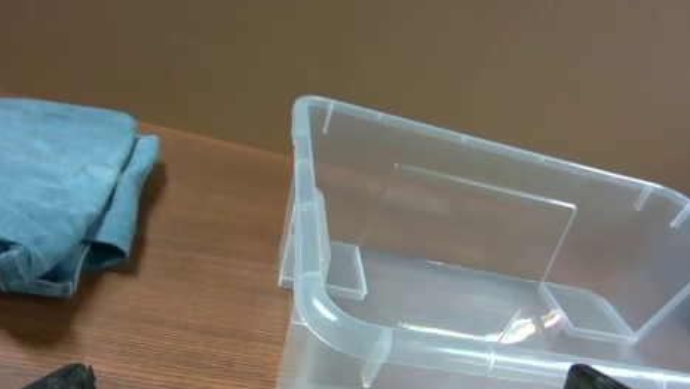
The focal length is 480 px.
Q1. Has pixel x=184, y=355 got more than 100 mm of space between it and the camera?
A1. yes

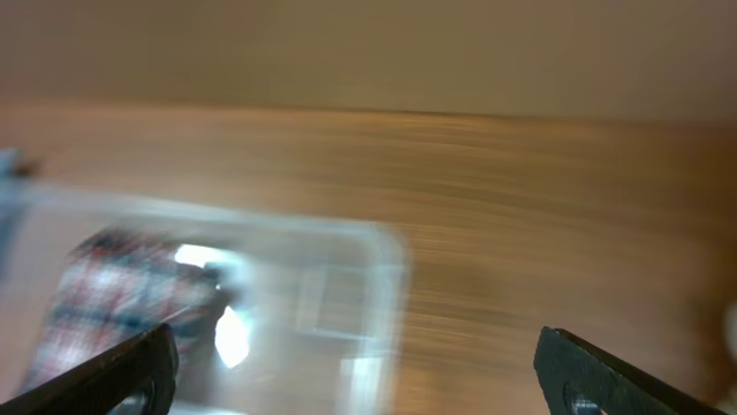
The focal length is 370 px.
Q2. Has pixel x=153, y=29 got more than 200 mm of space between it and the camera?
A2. yes

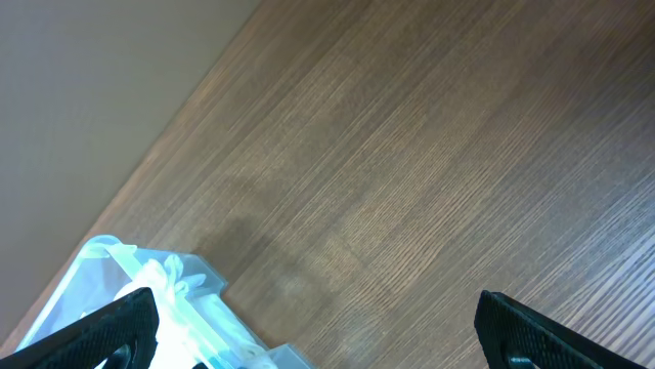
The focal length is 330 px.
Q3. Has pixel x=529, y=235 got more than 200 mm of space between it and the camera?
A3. yes

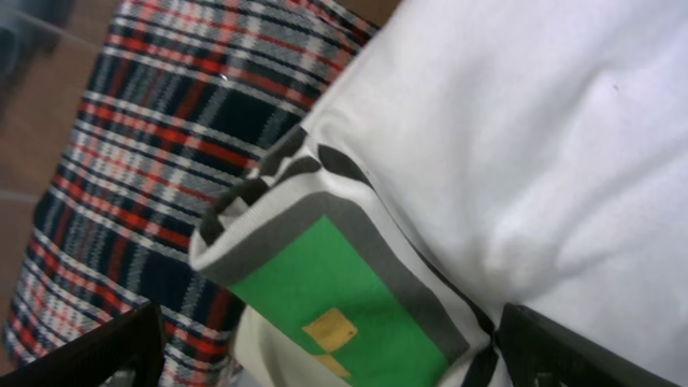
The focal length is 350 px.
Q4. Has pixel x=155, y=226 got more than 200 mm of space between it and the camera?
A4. no

